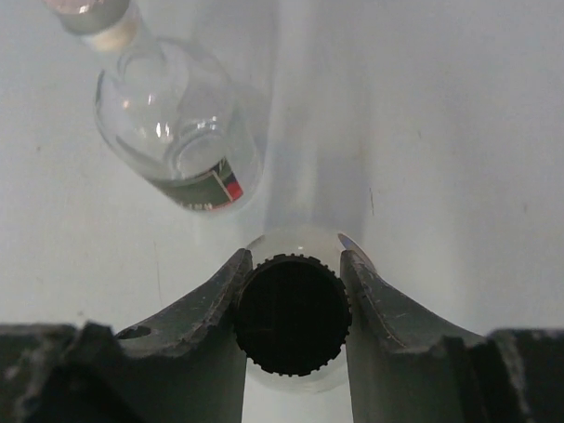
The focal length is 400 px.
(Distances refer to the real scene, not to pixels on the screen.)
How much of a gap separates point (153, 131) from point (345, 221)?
190mm

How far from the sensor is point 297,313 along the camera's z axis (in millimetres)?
99

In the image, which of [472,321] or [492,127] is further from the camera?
[492,127]

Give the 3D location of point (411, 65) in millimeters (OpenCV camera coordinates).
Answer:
(133, -150, 405)

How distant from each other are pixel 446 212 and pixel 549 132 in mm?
133

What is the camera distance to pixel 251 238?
0.37 meters

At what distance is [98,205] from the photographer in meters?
0.39

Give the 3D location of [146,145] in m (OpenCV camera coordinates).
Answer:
(-0.085, -0.042, 0.256)

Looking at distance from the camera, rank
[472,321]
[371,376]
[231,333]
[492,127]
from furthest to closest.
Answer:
[492,127]
[472,321]
[231,333]
[371,376]

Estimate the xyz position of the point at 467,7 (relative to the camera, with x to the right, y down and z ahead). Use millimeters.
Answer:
(200, -219, 418)

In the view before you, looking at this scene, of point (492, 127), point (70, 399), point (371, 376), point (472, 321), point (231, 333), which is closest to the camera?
point (70, 399)

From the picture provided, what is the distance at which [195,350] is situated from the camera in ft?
0.23

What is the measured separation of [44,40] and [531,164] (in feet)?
1.74

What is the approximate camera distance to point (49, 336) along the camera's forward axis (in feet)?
0.12

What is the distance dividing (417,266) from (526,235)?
103mm

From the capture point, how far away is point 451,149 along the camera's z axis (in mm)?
377

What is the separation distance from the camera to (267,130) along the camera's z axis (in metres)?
0.40

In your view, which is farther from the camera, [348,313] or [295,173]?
[295,173]

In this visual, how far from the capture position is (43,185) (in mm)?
403

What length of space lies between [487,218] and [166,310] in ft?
1.12

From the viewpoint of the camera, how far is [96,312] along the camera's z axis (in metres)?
0.36

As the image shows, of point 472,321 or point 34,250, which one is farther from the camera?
point 34,250

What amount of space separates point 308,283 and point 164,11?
446mm
